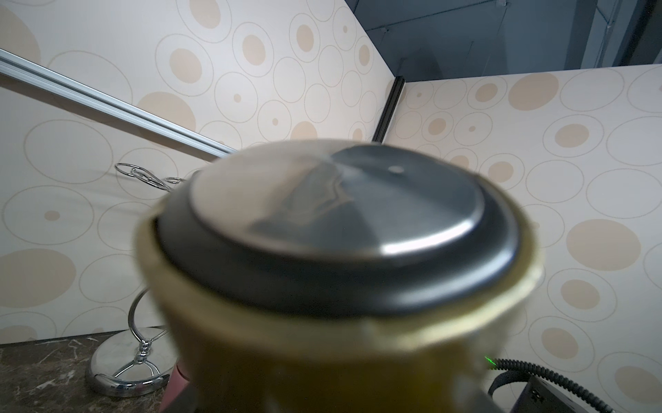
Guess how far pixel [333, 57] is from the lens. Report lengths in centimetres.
It's about 69.0 cm away.
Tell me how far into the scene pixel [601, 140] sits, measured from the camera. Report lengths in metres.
About 0.524 m.
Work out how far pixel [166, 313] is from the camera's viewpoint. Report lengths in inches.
4.2 in from the camera.
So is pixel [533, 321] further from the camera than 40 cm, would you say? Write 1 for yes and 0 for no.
1
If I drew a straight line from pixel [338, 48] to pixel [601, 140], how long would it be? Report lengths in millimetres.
686 mm or so.
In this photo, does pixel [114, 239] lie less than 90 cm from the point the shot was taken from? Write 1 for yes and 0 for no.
1
